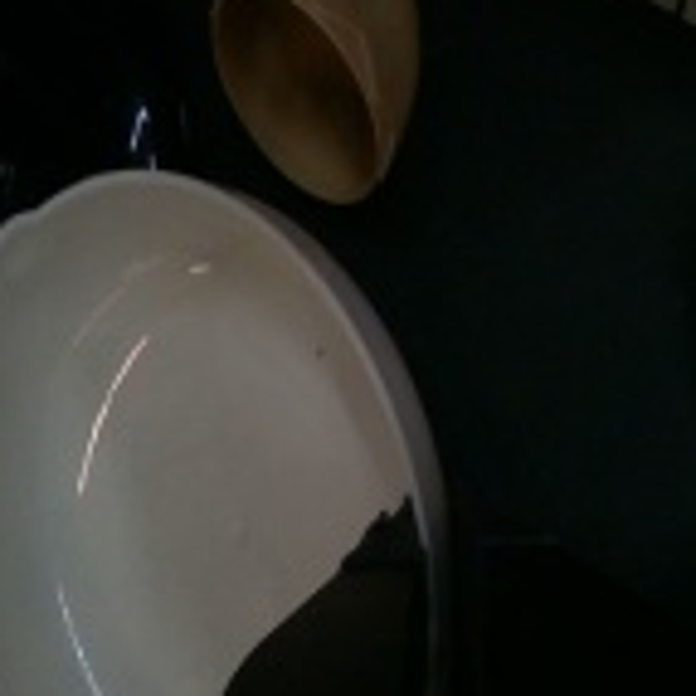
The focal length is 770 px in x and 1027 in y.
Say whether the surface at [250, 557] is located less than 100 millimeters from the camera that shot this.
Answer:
nope
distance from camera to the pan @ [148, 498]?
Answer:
160 millimeters
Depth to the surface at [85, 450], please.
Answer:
162 millimeters
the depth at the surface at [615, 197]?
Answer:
164 millimeters
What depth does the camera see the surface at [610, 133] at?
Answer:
165 millimeters
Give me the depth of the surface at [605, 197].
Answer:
165 millimeters
